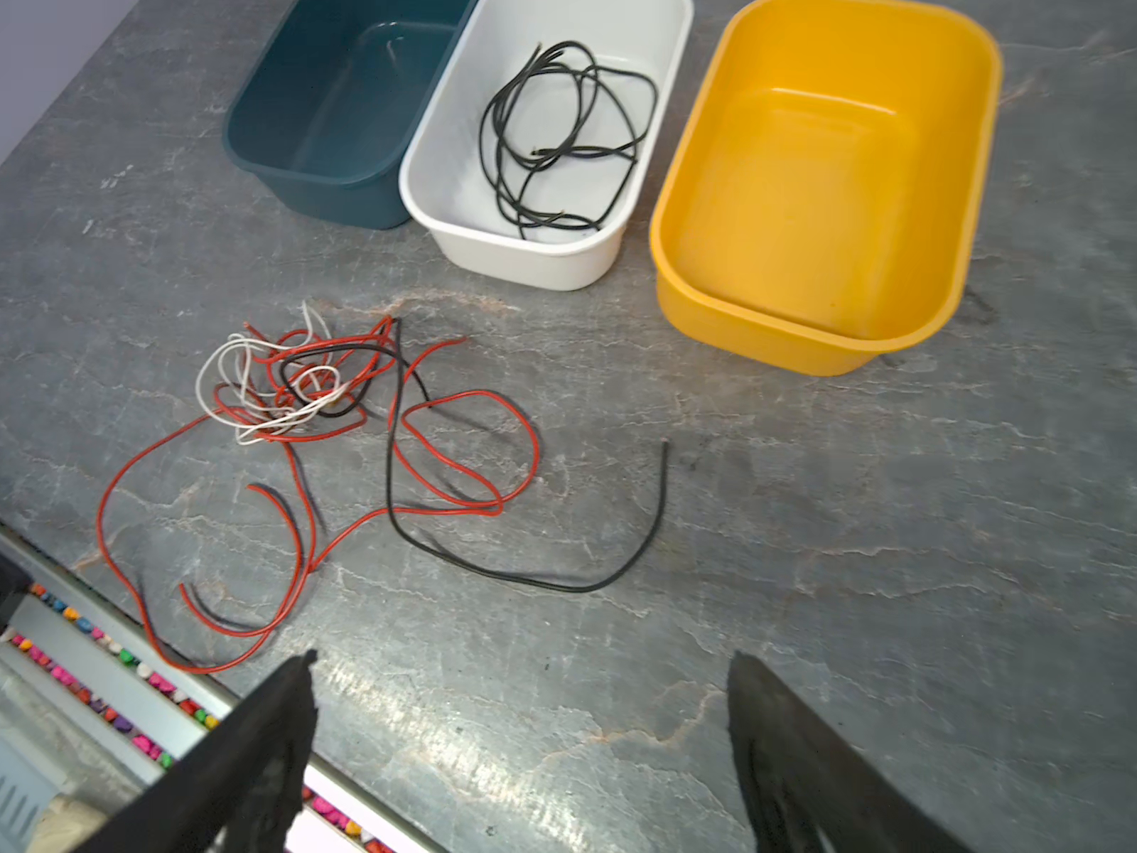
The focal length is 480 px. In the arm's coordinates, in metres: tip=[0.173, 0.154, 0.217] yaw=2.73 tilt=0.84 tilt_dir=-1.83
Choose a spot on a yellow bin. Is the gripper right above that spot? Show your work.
Yellow bin: pixel (812, 229)
Where the gripper would land: (569, 628)
Offset right in the picture ~ 0.183 m
Offset up in the picture ~ 0.246 m
Picture right, in the arm's axes = (cos(yaw), sin(yaw)) = (cos(2.73), sin(2.73)) = (-0.916, 0.400)
Picture up, in the arm's axes = (-sin(yaw), cos(yaw)) = (-0.400, -0.916)
Move = offset right * picture right + offset up * picture up = 0.183 * (-0.916, 0.400) + 0.246 * (-0.400, -0.916) = (-0.266, -0.152) m
Target = tip + move = (0.173, 0.154) + (-0.266, -0.152) = (-0.093, 0.002) m
Length of the move = sqrt((-0.266)**2 + (-0.152)**2) = 0.306 m
Lined up (within 0.02 m)? 0.306 >= 0.02, so no
